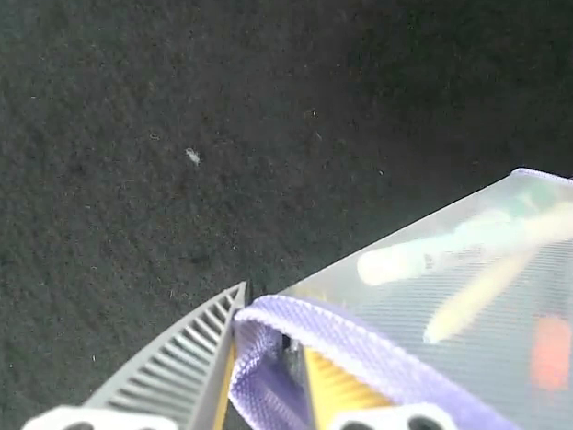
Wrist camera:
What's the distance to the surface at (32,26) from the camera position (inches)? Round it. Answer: The depth is 9 inches.
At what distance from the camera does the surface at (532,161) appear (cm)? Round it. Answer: Maybe 23 centimetres.
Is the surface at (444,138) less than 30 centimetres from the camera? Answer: Yes
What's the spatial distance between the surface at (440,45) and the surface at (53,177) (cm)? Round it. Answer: My estimate is 24 centimetres.
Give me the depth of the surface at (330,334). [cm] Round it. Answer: Roughly 11 centimetres from the viewpoint.
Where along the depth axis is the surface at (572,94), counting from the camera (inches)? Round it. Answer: About 9 inches.
